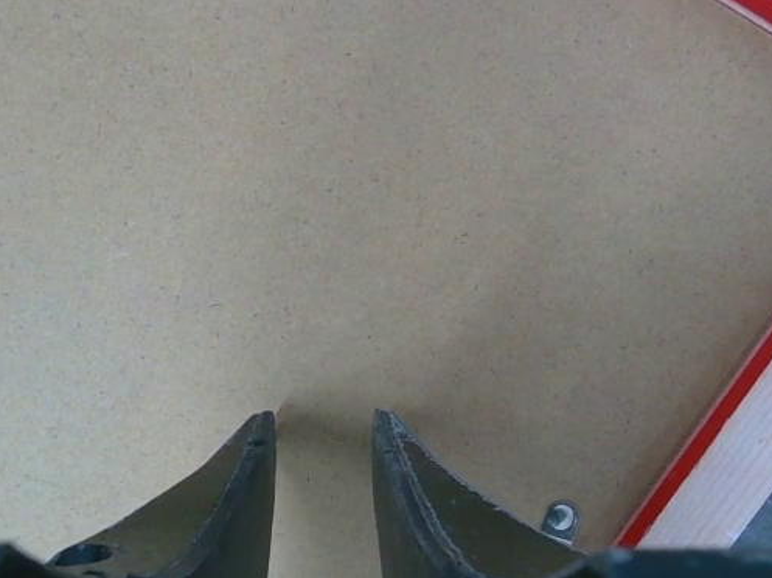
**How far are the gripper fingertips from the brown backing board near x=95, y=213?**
2.9 inches

